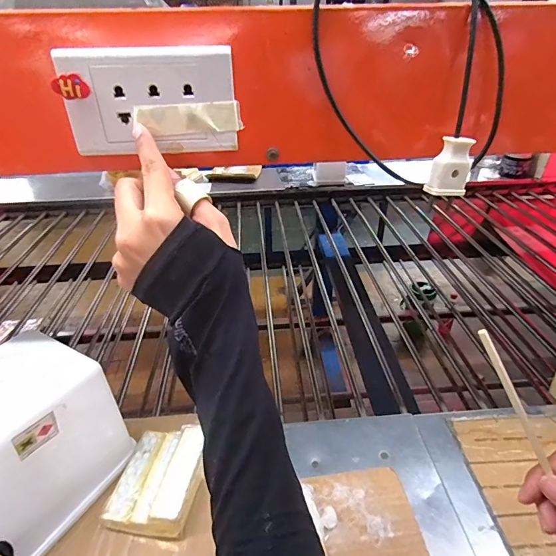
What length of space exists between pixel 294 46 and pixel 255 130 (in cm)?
6.3

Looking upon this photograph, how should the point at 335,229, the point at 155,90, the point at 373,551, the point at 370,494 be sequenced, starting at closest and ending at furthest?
the point at 155,90 → the point at 373,551 → the point at 370,494 → the point at 335,229

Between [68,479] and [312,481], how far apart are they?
26.6cm

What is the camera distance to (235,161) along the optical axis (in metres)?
0.31

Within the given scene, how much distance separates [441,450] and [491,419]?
9.5 cm

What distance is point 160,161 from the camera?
10.28 inches

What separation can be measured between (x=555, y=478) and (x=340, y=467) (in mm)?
263

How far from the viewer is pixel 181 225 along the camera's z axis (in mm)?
239

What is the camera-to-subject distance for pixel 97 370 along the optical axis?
40.0 cm

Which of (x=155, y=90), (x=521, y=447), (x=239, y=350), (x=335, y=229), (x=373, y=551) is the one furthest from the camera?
(x=335, y=229)

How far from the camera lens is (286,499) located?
0.24m

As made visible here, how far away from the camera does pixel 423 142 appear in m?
0.33

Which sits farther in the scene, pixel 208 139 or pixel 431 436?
pixel 431 436

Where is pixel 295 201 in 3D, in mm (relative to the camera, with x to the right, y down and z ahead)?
(59, -256, 1267)

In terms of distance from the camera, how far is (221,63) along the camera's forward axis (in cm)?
26.3

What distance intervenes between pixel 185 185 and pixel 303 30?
0.450 ft

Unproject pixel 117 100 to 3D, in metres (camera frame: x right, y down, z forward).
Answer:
(-0.114, -0.126, 0.269)

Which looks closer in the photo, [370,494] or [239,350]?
[239,350]

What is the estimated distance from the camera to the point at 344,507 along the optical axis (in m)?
0.42

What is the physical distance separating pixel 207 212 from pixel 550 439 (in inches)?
21.25

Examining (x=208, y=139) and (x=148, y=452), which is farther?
(x=148, y=452)

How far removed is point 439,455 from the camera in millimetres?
483

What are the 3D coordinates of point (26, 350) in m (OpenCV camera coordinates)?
(-0.272, 0.079, 0.409)
